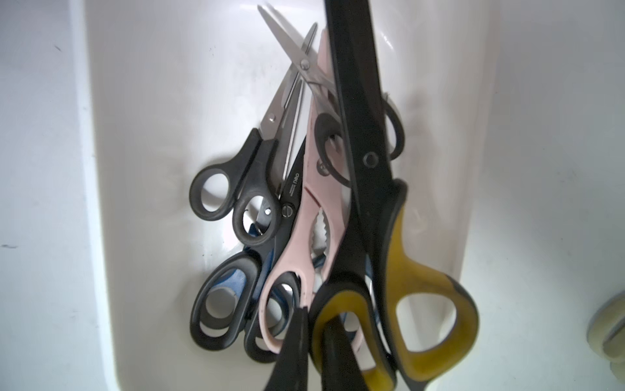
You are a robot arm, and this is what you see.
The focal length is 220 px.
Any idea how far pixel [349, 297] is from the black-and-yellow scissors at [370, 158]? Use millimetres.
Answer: 48 mm
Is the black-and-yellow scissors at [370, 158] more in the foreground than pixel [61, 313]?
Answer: Yes
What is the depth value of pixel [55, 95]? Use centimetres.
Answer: 13.4 cm
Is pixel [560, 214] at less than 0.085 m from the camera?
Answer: No
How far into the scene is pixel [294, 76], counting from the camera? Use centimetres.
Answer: 14.1 cm
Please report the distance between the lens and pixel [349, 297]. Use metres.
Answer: 0.082 m
